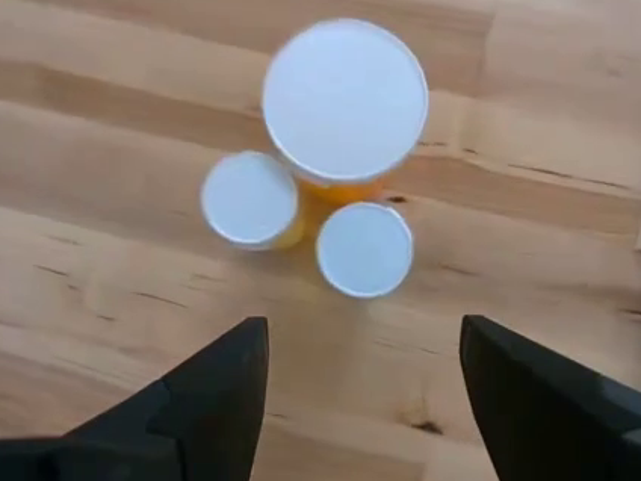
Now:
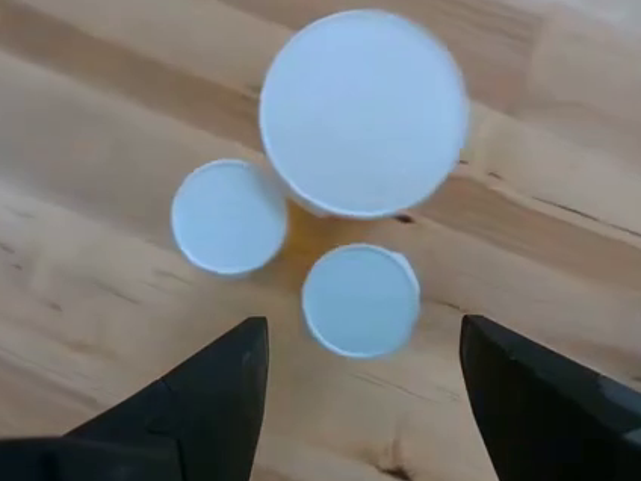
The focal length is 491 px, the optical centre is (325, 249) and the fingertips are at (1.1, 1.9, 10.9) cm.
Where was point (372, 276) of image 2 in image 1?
[372, 226]
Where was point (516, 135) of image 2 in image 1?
[483, 114]
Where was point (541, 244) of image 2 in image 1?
[523, 204]
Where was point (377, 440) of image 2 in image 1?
[404, 400]
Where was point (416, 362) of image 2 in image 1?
[431, 322]
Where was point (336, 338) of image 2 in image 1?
[350, 281]
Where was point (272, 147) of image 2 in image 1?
[277, 134]
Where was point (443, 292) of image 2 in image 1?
[444, 258]
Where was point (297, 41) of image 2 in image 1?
[283, 56]
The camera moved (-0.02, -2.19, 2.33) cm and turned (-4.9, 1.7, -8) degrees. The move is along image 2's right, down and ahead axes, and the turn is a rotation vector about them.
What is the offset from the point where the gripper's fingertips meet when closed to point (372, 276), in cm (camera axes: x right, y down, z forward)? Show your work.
Same point in image 1: (372, 226)
Lens distortion: small
Corrected for the turn = (372, 226) rotated by (4.9, -1.7, 8) degrees = (363, 190)
Disparity in y = 190 - 276 = -86 px
Pixels from centre = 190 - 249 = -59 px
Depth = (focal length * move down - pixels from centre * move ahead) / disparity = (491 * (-2.19) - (-59) * 2.33) / (-86) = (-1075.29 - (-137.47)) / (-86) = -937.82 / (-86) = 10.9 cm
Right of the camera = (x - centre x) * depth / focal length = (372 - 325) * 10.9 / 491 = 1.0 cm
Down from the camera = (y - centre y) * depth / focal length = (276 - 249) * 10.9 / 491 = 0.6 cm
Offset = (right, down, depth) - fingertips = (1.0, 0.6, 10.9) - (1.1, 1.9, 10.9) = (-0.1, -1.3, 0.0) cm
Between the fingers? maybe
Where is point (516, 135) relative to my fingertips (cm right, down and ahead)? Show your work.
Same point in image 1: (483, 114)
Lens distortion: small
Corrected for the turn = (483, 114) rotated by (4.9, -1.7, 8) degrees = (491, 92)
Disparity in y = 92 - 135 = -43 px
Pixels from centre = 92 - 249 = -157 px
Depth = (focal length * move down - pixels from centre * move ahead) / disparity = (491 * (-2.19) - (-157) * 2.33) / (-43) = (-1075.29 - (-365.81)) / (-43) = -709.48 / (-43) = 16.5 cm
Right of the camera = (x - centre x) * depth / focal length = (516 - 325) * 16.5 / 491 = 6.4 cm
Down from the camera = (y - centre y) * depth / focal length = (135 - 249) * 16.5 / 491 = -3.8 cm
Offset = (right, down, depth) - fingertips = (6.4, -3.8, 16.5) - (1.1, 1.9, 10.9) = (5.3, -5.7, 5.6) cm
Between the fingers? no
